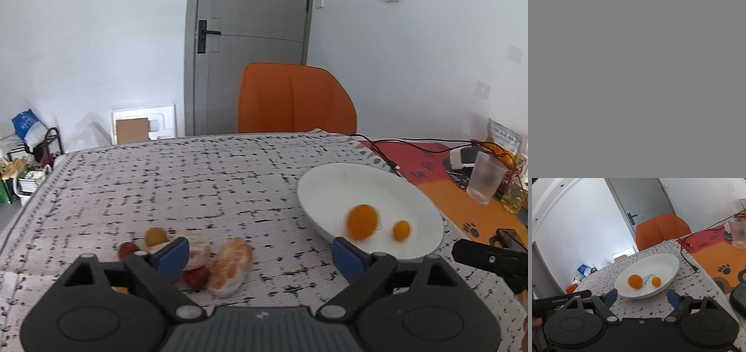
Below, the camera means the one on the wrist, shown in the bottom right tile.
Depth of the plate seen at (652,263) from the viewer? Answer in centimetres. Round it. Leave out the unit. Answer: 35
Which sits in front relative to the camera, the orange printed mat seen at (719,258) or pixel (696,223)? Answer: orange printed mat seen at (719,258)
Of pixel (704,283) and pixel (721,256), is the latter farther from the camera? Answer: Yep
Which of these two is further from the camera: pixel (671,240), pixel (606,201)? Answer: pixel (606,201)
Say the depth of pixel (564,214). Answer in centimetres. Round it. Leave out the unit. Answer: 145
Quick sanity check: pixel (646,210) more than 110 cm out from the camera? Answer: Yep
